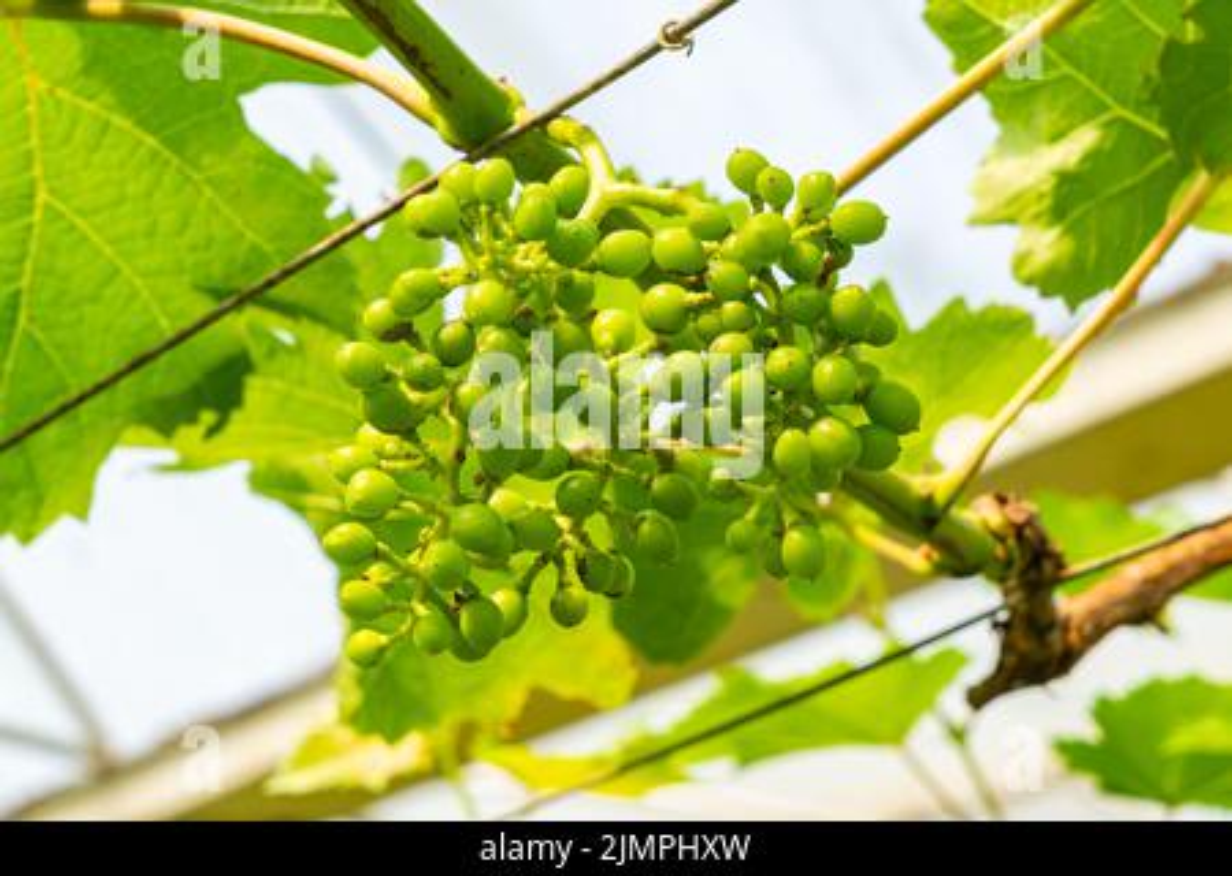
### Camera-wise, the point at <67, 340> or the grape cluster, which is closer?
the grape cluster

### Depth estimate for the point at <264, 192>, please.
around 89.1 cm

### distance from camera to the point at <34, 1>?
around 79.8 cm

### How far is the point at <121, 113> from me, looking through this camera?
around 88.1 cm

